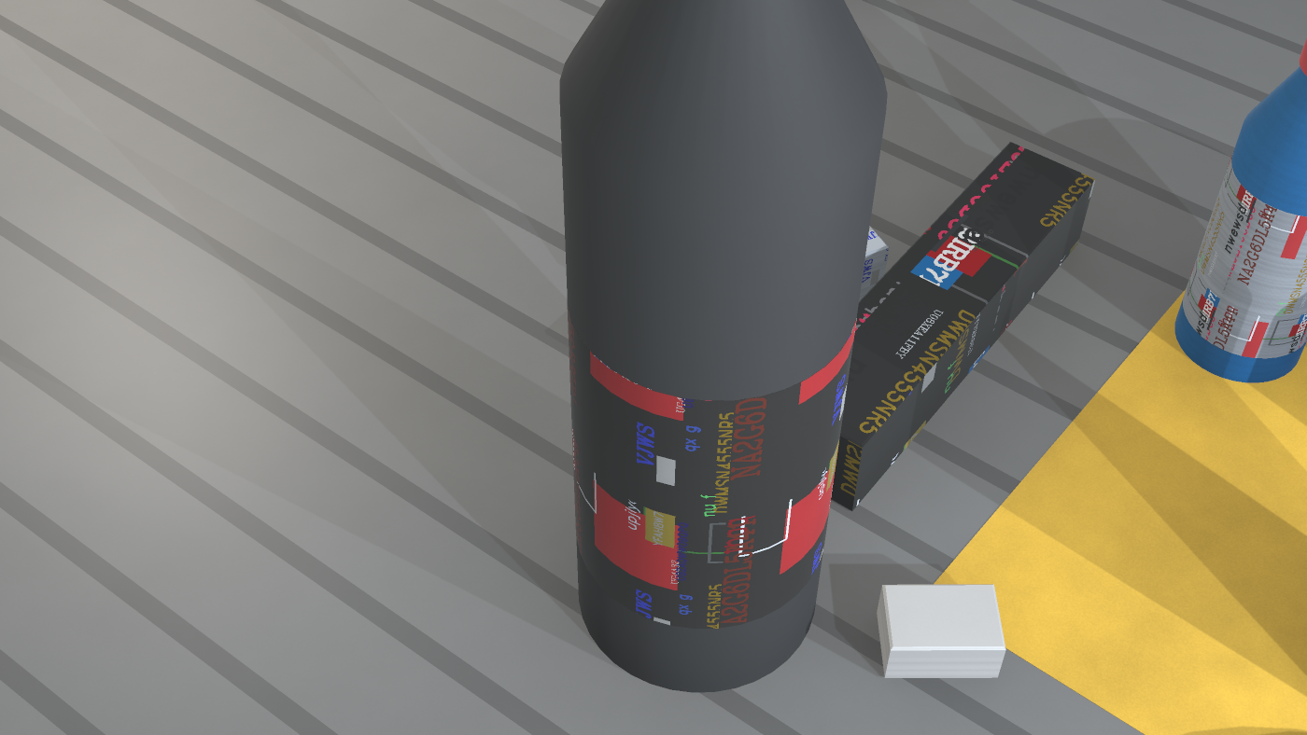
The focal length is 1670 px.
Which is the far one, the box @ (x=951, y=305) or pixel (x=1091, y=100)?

pixel (x=1091, y=100)

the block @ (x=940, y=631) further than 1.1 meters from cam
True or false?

False

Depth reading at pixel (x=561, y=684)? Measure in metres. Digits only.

0.591

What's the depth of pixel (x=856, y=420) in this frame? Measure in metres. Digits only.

0.624

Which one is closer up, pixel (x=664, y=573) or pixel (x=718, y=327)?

pixel (x=718, y=327)

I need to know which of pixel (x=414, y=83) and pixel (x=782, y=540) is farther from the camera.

pixel (x=414, y=83)

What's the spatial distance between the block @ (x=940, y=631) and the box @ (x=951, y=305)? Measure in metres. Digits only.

0.144

